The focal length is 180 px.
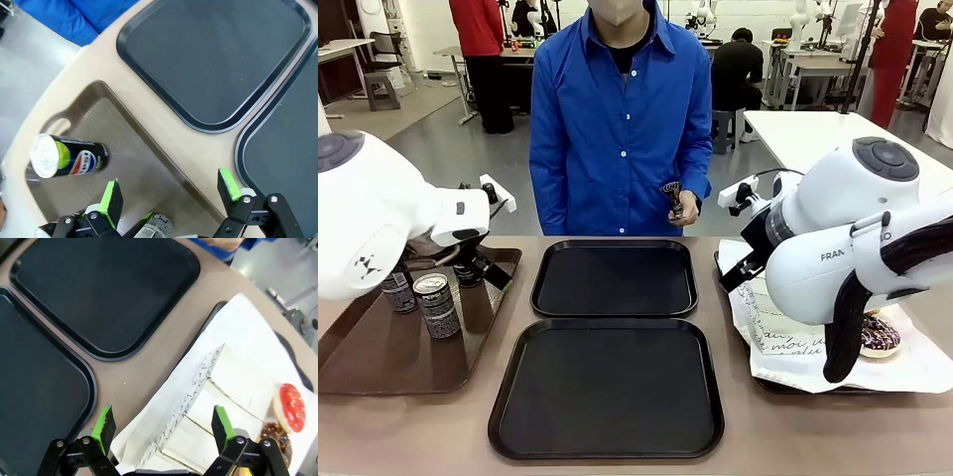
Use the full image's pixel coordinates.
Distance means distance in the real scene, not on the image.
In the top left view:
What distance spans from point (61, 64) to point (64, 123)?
1088mm

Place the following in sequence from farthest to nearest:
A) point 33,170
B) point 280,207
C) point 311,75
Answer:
point 33,170, point 311,75, point 280,207

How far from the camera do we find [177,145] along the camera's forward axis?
26.1 cm

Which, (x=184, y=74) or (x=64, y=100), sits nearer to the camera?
(x=184, y=74)

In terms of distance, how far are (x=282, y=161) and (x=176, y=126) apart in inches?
6.72

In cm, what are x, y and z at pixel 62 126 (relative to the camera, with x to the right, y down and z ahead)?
(-18.4, 1.0, 31.2)

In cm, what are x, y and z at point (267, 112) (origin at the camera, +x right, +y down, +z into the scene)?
(16.1, -1.3, 23.4)

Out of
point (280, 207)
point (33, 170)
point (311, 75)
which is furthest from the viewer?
point (33, 170)

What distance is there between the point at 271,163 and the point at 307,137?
7.6 cm

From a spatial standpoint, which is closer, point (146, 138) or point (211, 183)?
point (211, 183)

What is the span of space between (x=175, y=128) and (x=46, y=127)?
9.32 inches

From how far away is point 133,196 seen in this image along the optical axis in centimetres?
26.3

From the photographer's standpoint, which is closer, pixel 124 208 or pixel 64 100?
pixel 124 208

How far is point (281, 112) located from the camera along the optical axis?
229mm

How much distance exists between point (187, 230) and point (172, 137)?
14.7 cm

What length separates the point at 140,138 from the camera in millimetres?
273

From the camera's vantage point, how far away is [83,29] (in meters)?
0.490

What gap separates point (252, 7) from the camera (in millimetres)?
257

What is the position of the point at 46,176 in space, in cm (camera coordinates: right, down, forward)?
(-12.8, 6.2, 17.0)

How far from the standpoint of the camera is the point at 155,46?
0.289m

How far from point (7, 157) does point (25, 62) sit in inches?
52.78

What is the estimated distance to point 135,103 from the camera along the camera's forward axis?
285mm

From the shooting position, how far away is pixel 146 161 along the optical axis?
266 mm
